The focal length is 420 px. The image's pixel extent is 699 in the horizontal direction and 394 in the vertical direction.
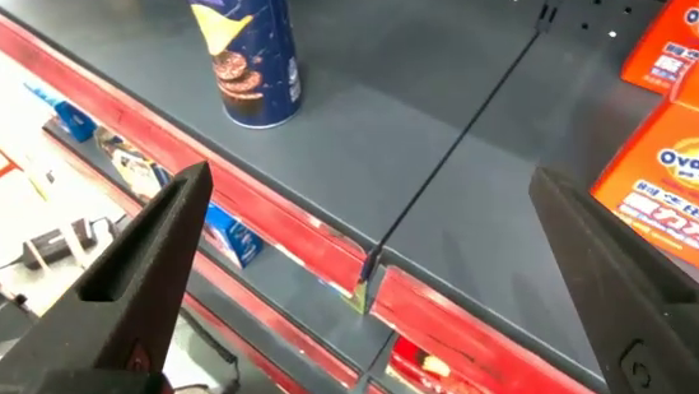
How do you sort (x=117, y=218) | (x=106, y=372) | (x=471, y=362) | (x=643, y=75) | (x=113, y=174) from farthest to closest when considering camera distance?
(x=117, y=218) > (x=113, y=174) > (x=643, y=75) > (x=471, y=362) > (x=106, y=372)

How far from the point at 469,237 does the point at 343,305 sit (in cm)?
43.9

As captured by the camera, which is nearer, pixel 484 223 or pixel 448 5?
pixel 484 223

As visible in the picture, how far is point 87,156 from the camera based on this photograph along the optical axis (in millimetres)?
864

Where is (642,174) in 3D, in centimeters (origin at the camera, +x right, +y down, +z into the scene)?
(17.2, -1.4, 24.8)

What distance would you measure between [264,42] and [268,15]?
0.060ft

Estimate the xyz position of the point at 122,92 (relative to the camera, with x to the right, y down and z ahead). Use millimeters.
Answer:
(-205, -95, 381)

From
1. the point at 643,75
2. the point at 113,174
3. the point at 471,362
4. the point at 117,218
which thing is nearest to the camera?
the point at 471,362

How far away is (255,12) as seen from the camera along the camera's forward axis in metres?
0.253

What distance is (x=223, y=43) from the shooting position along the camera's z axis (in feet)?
0.880

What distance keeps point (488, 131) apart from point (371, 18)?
6.91 inches

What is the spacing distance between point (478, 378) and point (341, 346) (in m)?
0.424

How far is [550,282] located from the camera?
0.862 feet

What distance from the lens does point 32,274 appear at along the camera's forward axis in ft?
4.334

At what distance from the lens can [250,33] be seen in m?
0.263

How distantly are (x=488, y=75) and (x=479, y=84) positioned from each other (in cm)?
1.5

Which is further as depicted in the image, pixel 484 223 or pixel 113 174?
pixel 113 174

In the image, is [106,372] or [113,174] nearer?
[106,372]

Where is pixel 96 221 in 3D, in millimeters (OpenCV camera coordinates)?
(-836, 79, 1397)

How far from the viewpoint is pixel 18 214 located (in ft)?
4.389

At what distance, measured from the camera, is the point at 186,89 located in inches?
14.55

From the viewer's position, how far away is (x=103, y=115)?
0.390m

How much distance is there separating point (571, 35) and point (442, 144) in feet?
0.622
